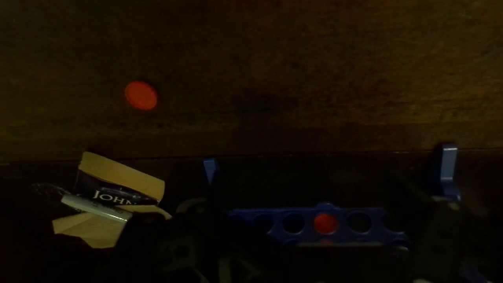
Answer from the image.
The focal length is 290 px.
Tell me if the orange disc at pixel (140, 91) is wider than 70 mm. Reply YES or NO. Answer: NO.
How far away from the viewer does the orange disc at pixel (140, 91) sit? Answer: 294 mm.
